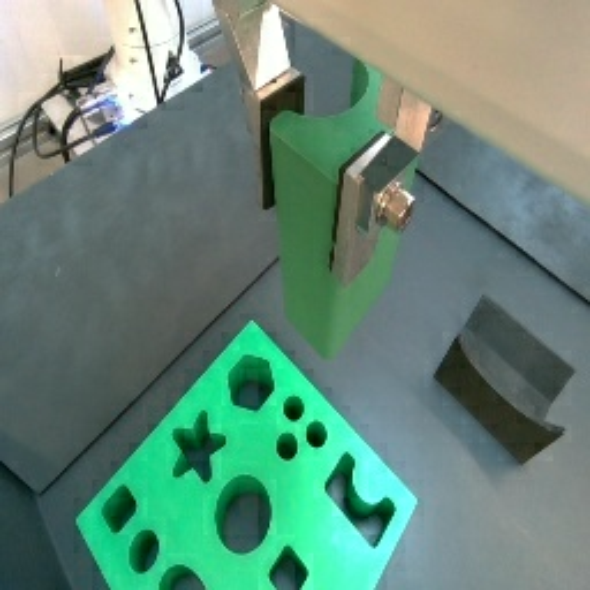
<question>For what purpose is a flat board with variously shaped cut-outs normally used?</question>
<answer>It is normally used for sorting shapes by fitting matching pieces into the holes.</answer>
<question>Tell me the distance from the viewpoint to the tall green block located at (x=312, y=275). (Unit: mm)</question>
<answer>160 mm</answer>
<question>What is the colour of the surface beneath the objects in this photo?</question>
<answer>The surface beneath the objects is dark grey.</answer>
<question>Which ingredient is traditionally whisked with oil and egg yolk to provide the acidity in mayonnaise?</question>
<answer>Lemon juice or vinegar</answer>
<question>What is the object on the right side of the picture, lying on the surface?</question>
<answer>It is a dark block with a curved, concave cut-out.</answer>
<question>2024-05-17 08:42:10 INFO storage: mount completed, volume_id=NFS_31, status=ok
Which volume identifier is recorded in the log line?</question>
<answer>The recorded volume identifier is NFS_31.</answer>
